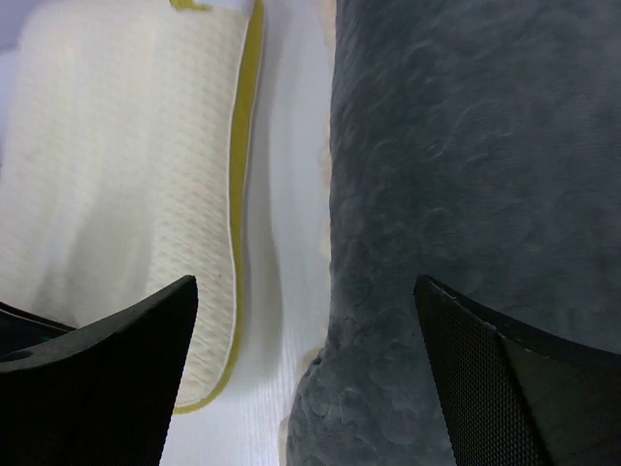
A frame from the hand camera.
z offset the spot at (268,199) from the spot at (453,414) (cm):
33
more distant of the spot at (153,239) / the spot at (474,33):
spot at (153,239)
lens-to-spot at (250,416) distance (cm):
38
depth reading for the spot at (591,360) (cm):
7
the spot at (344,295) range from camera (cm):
26
